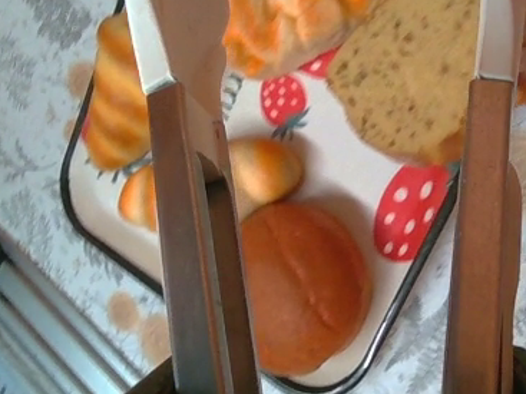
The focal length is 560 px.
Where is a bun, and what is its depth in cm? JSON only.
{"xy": [307, 271], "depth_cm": 28.7}
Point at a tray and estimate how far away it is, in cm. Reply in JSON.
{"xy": [351, 178], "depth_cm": 32.4}
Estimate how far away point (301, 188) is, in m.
0.338
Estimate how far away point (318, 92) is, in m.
0.333
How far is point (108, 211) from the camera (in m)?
0.401
